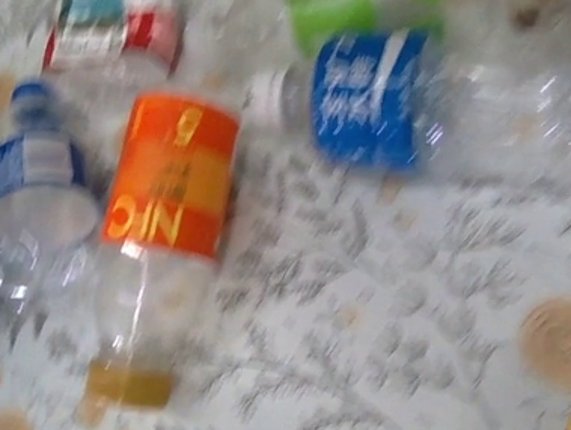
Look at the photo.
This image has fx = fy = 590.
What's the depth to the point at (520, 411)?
~24.5 cm.

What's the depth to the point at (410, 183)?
~29.6 cm.

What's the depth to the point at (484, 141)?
~26.9 cm.

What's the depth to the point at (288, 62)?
~31.0 cm.

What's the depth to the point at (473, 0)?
~31.9 cm.

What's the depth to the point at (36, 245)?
~30.2 cm.

